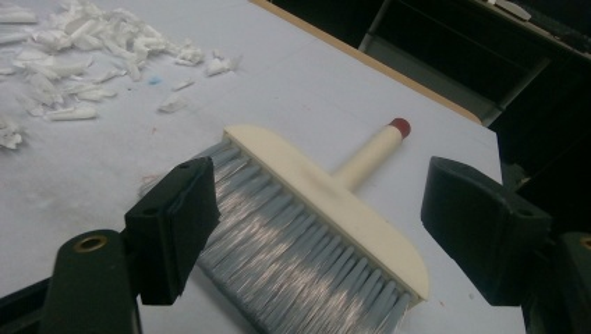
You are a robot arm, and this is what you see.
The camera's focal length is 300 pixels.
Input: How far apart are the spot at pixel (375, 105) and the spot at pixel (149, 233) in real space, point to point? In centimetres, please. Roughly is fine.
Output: 33 centimetres
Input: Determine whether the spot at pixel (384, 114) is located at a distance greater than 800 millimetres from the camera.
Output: no
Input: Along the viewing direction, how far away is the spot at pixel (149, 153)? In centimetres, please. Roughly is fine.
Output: 20 centimetres
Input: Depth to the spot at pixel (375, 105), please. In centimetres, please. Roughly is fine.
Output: 36 centimetres
